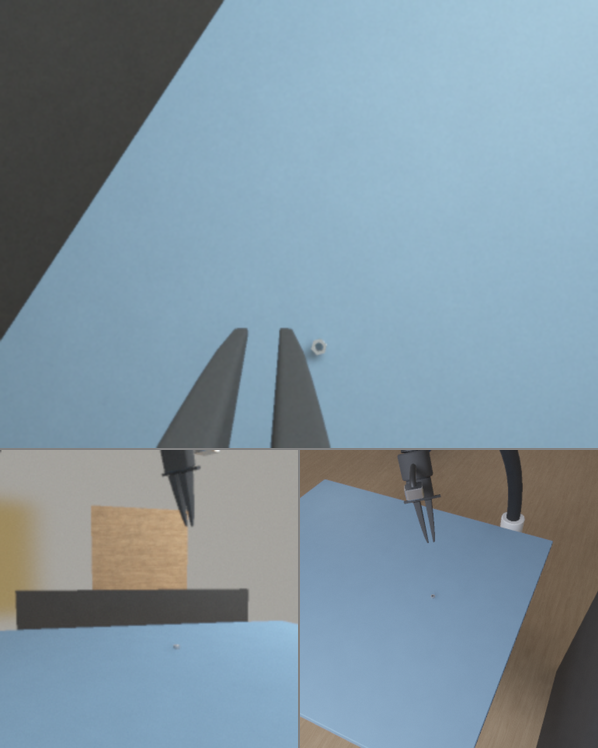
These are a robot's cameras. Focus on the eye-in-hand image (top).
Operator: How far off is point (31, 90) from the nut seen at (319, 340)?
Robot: About 51.8 centimetres.
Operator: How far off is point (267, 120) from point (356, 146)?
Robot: About 9.8 centimetres.
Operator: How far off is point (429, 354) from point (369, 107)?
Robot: About 24.7 centimetres.
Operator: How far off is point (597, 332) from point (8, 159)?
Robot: About 73.9 centimetres.
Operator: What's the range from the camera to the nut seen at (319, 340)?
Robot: About 37.7 centimetres.
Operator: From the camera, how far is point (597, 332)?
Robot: About 35.5 centimetres.
